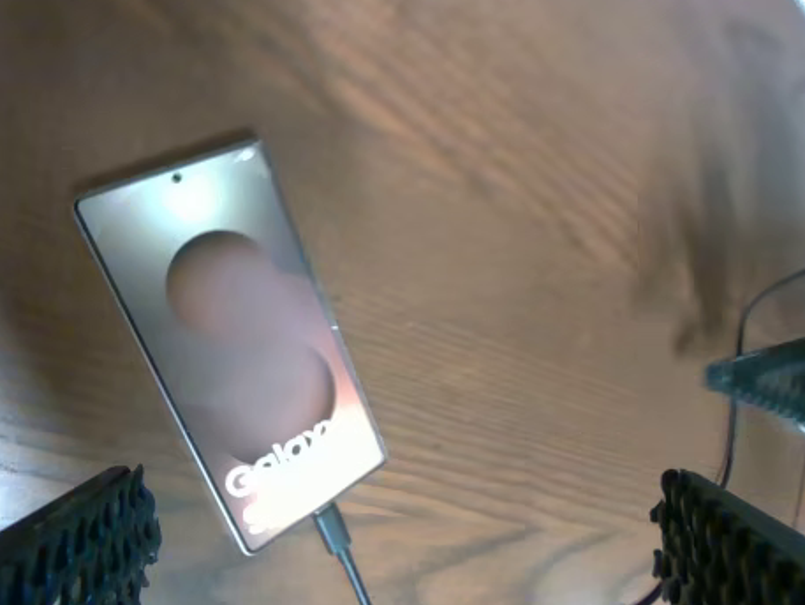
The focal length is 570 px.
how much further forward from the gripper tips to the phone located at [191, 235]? 146 mm
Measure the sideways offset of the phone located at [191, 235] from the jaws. left: 90 mm
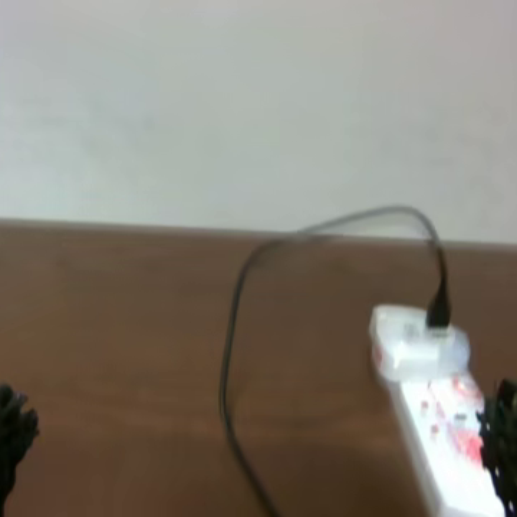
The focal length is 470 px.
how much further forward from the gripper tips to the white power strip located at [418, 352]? 217 mm
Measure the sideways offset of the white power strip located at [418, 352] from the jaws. right: 127 mm
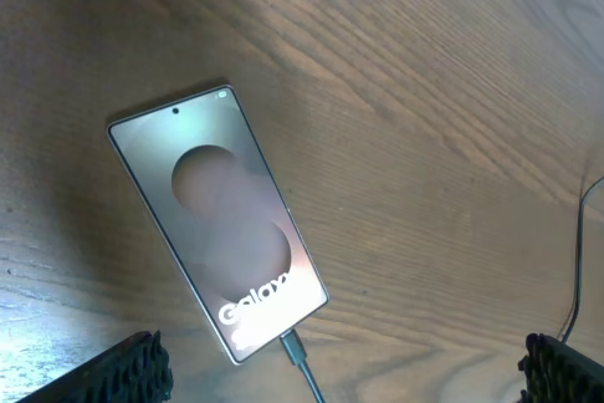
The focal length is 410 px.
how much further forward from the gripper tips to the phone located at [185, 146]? 164 mm
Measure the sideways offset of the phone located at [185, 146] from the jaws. left: 101 mm
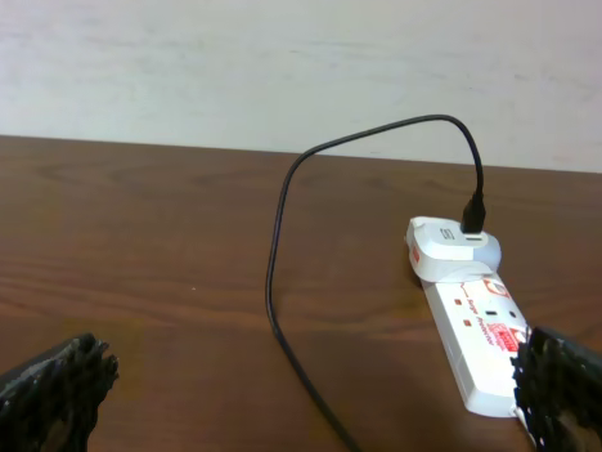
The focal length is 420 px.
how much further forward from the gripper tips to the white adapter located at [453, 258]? 218 mm
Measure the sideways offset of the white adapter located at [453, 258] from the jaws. right: 117 mm
